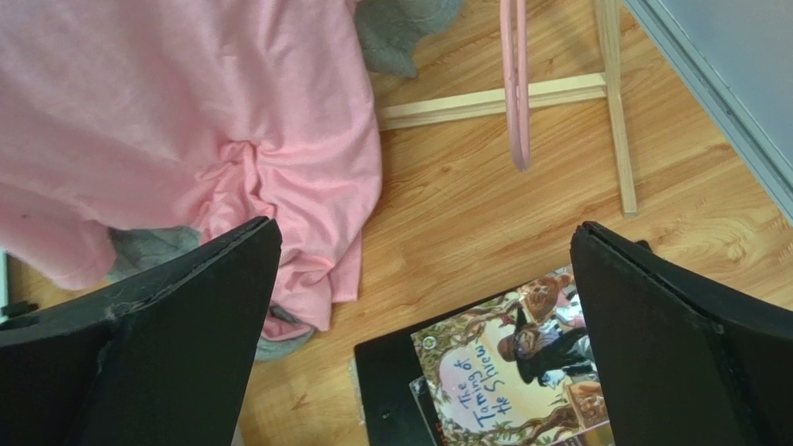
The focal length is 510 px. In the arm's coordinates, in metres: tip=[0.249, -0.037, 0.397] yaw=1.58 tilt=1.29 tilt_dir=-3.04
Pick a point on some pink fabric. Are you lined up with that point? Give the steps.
Pink fabric: pixel (148, 95)
Where the gripper would land if lowered straight down: (552, 333)
Error right in the image ≈ -0.290 m
Error up in the image ≈ 0.182 m
Image right, in the arm's axes = (cos(yaw), sin(yaw)) = (cos(1.58), sin(1.58)) = (-0.009, 1.000)
Image up, in the arm's axes = (-sin(yaw), cos(yaw)) = (-1.000, -0.009)
Move = error right × image right + error up × image up = -0.290 × (-0.009, 1.000) + 0.182 × (-1.000, -0.009) = (-0.179, -0.292) m
New position = tip + move = (0.249, -0.037) + (-0.179, -0.292) = (0.070, -0.329) m
Distance to move = √((-0.179)² + (-0.292)²) = 0.342 m
Lined up (within 0.02 m)? 0.342 ≥ 0.02, so no
